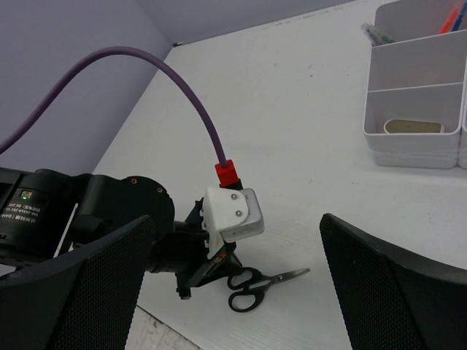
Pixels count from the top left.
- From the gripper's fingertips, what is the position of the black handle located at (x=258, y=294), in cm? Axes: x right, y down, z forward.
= (2.7, 13.2, 22.3)
